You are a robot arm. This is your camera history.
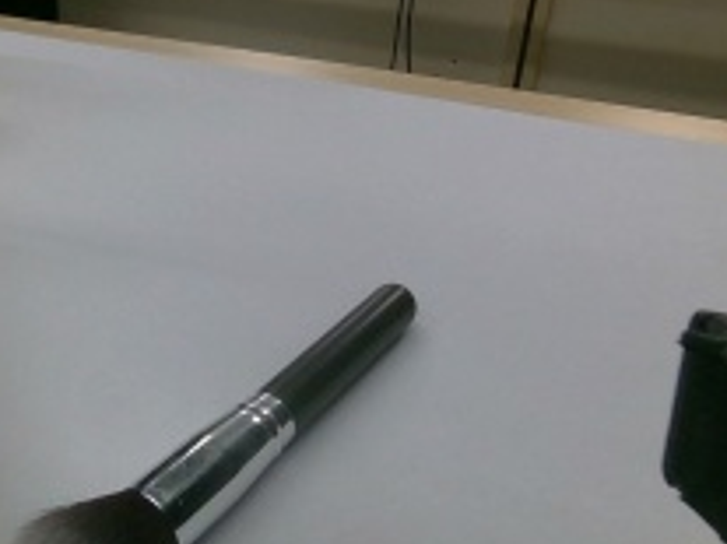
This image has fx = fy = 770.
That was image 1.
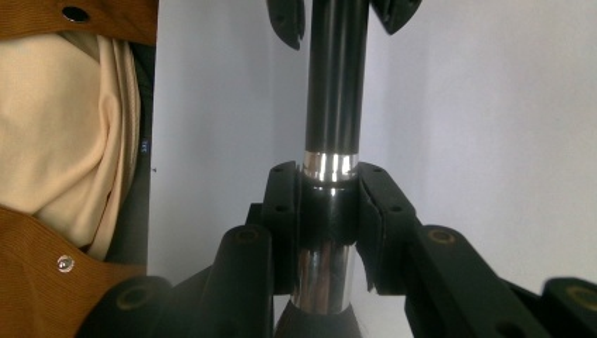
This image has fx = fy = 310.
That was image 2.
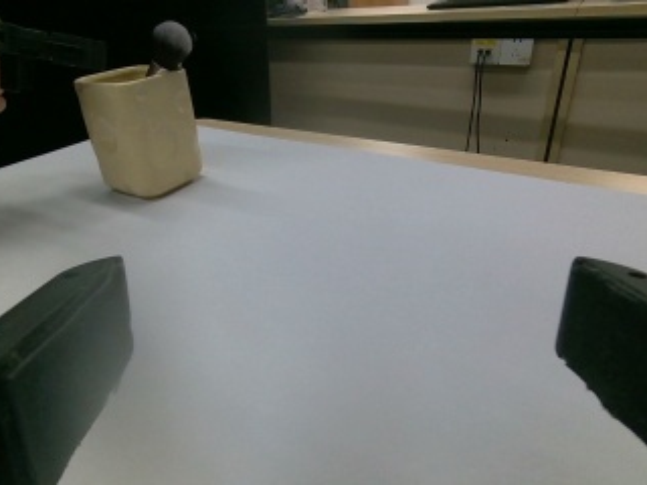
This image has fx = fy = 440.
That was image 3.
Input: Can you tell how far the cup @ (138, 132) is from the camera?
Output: Close to 37.7 cm.
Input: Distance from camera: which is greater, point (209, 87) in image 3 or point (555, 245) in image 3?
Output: It would be point (209, 87) in image 3.
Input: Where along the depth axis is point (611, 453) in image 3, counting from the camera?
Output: Maybe 17.6 cm.
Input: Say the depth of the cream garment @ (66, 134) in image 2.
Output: I'd estimate 20.1 cm.
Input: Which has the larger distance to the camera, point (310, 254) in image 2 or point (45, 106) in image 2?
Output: The more distant is point (45, 106) in image 2.
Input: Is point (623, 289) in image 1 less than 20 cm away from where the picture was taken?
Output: no
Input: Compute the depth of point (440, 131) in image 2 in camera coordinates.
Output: Roughly 15.6 cm from the viewpoint.
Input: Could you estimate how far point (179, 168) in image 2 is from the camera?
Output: About 16.4 cm.
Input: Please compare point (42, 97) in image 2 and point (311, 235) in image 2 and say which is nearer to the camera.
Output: That's point (311, 235) in image 2.
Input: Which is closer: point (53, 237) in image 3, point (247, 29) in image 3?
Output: Point (53, 237) in image 3 is closer to the camera.
